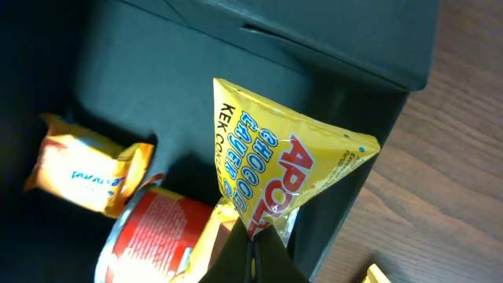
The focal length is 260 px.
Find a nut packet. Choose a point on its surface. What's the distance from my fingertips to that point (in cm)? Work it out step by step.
Where the fingertips would meet: at (248, 233), depth ≈ 9.5 cm
Nut packet: at (89, 171), depth ≈ 17.2 cm
Forward = object depth - fingertip depth = 17.2 - 9.5 = 7.7 cm
Right of the fingertips ≈ -10.8 cm
Down from the fingertips ≈ -1.3 cm
Distance = √(forward² + right² + down²) = √(7.7² + (-10.8)² + (-1.3)²) = 13.3 cm
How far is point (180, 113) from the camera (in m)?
0.190
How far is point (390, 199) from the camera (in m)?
0.202
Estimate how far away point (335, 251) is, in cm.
21.1
